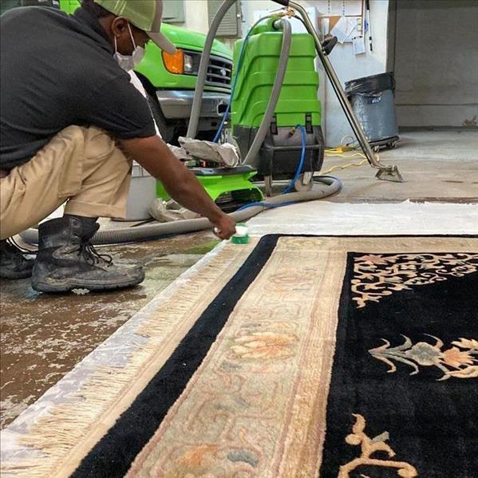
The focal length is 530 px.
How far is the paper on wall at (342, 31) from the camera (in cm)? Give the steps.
Endpoints: (352, 19), (338, 41)
Real size: about 28.5 cm
Apparent size = sqrt((352 - 338)^2 + (41 - 19)^2) = 26 px
Depth = focal length * real size / apparent size = 530 * 28.5 / 26 = 581.0 cm
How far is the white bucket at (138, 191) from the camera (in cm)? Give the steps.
Endpoints: (138, 164), (129, 220)
Real size: about 24.9 cm
Apparent size = sqrt((138 - 129)^2 + (220 - 164)^2) = 57 px
Depth = focal length * real size / apparent size = 530 * 24.9 / 57 = 231.5 cm
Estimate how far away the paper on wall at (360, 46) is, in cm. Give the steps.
Endpoints: (359, 36), (359, 55)
Real size: about 20.1 cm
Apparent size = 55 - 36 = 19 px
Depth = focal length * real size / apparent size = 530 * 20.1 / 19 = 560.7 cm
